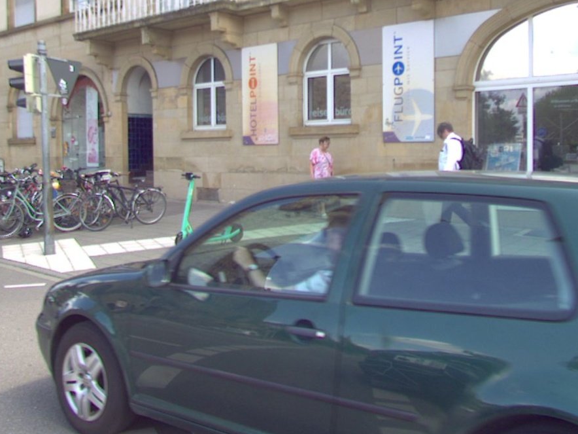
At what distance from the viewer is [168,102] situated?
55.4ft

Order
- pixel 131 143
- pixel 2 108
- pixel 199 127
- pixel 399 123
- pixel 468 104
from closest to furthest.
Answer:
pixel 468 104
pixel 399 123
pixel 199 127
pixel 131 143
pixel 2 108

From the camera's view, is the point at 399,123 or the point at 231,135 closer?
the point at 399,123

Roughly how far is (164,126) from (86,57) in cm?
321

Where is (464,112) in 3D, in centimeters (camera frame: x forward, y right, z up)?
(1172, 315, 183)

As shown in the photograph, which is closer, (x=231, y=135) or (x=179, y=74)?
(x=231, y=135)

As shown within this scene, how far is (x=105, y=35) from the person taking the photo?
16948 millimetres

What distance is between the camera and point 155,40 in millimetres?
16195

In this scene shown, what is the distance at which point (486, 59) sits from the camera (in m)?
11.6

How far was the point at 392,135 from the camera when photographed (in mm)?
12634

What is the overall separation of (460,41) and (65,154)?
13.8 metres

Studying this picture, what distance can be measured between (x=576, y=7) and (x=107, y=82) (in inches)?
501

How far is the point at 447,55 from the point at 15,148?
52.8 ft

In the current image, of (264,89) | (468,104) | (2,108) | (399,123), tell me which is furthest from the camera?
(2,108)

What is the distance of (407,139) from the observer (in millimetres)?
12437

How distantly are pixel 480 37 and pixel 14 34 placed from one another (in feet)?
54.2

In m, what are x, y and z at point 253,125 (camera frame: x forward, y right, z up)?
(14.97, -0.83, 2.07)

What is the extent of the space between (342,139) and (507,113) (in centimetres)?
509

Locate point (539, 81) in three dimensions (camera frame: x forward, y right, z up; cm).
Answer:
(1103, 422, 223)

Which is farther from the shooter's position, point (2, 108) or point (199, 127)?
point (2, 108)

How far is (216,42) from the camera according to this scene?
611 inches

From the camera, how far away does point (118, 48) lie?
18.1 meters

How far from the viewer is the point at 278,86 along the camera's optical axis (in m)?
14.4
